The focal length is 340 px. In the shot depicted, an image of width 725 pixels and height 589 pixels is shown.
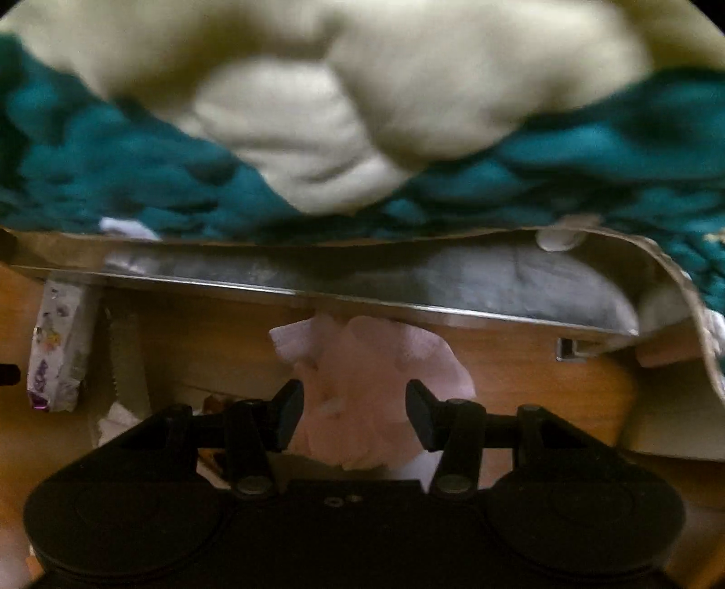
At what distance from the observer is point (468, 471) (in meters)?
0.061

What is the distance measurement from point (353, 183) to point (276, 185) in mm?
17

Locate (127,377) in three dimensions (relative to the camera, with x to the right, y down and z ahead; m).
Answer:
(-0.231, 0.068, 0.277)

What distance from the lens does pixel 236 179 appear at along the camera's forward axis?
0.066 meters

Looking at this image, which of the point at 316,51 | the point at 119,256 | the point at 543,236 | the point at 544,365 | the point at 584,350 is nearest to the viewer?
the point at 316,51

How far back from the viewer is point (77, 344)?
26.6 centimetres

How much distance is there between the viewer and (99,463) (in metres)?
0.051

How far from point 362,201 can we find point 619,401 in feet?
1.186

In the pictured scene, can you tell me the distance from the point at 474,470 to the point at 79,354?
1.261 ft

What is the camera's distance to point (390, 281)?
193 millimetres

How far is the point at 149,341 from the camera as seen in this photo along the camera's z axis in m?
0.287

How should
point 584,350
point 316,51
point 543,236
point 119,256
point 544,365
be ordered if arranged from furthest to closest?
point 544,365
point 584,350
point 119,256
point 543,236
point 316,51

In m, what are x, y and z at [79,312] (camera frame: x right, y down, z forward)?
(-0.291, 0.003, 0.264)

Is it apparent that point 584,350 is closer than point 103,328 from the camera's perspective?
Yes

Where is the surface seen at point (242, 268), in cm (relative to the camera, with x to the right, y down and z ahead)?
(-6.9, -2.4, 19.5)

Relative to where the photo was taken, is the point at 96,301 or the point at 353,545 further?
the point at 96,301

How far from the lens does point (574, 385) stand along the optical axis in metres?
0.277

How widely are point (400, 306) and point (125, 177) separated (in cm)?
15.7

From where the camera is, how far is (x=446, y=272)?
0.195 meters

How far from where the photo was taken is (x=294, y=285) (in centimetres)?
19.3

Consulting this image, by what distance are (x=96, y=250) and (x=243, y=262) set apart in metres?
0.135

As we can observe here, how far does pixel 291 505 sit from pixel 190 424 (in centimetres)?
4.4

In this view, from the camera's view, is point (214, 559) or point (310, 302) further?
point (310, 302)
